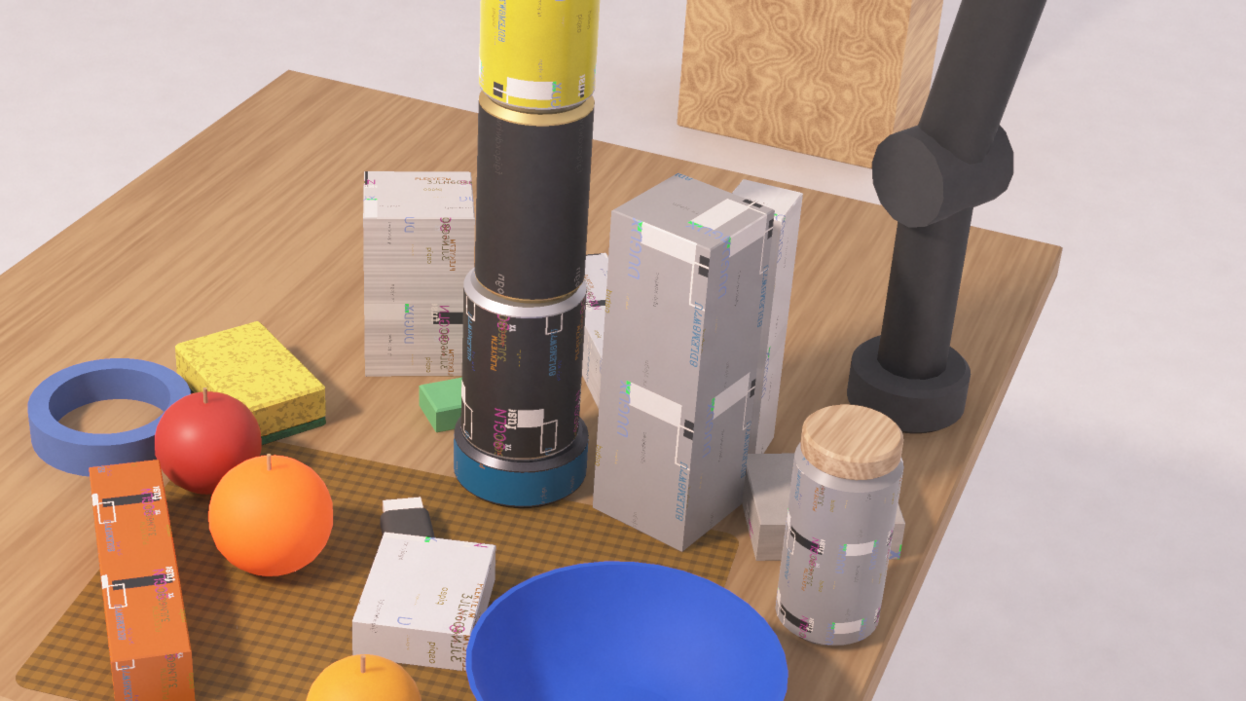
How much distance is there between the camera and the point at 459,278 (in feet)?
4.339

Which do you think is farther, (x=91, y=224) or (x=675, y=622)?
(x=91, y=224)

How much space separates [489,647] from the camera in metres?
1.064

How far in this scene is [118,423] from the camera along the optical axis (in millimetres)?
1292

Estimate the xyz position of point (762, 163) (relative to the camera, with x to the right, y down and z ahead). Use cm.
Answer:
(21.5, -28.8, 305.1)

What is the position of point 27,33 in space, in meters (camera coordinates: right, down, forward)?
(-0.991, -0.527, 3.300)

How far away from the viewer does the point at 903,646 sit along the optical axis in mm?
2093

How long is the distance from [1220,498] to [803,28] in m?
1.007

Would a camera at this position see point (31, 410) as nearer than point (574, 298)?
No

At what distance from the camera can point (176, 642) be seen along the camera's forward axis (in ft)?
3.462

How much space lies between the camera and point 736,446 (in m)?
1.218

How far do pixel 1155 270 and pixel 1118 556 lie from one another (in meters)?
0.708

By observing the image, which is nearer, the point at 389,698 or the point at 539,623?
the point at 389,698

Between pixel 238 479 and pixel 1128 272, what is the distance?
193.7 centimetres

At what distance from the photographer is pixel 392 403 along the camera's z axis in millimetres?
1331

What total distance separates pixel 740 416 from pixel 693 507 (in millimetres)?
63

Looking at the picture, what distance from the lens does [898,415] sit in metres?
1.326
